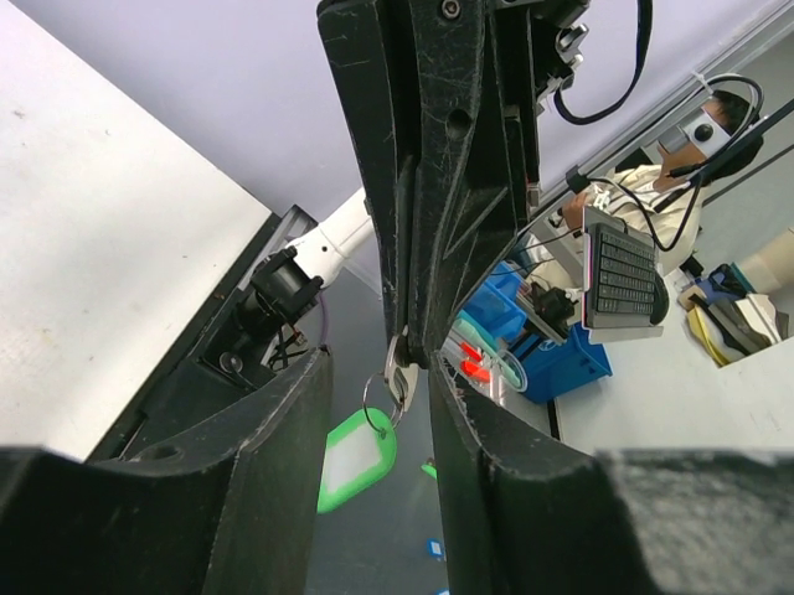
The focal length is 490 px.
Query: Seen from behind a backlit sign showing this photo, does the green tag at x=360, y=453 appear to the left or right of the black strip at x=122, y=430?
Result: left
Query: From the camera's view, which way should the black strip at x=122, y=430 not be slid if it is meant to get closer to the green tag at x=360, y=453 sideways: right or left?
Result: left
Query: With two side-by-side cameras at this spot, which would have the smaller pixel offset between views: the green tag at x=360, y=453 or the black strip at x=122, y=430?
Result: the black strip
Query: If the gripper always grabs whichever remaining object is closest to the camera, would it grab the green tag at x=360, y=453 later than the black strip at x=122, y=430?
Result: no
